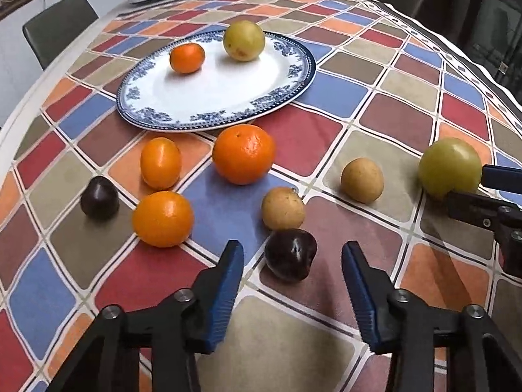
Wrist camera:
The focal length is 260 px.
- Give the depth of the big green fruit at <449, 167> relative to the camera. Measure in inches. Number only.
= 5.7
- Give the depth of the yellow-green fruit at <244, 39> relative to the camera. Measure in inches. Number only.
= 9.5
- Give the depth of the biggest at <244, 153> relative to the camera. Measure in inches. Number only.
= 5.8
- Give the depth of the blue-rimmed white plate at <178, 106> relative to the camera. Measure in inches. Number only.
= 8.4
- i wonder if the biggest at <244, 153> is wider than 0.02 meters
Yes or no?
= yes
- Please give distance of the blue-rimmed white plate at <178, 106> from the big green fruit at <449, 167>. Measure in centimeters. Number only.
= 22.5
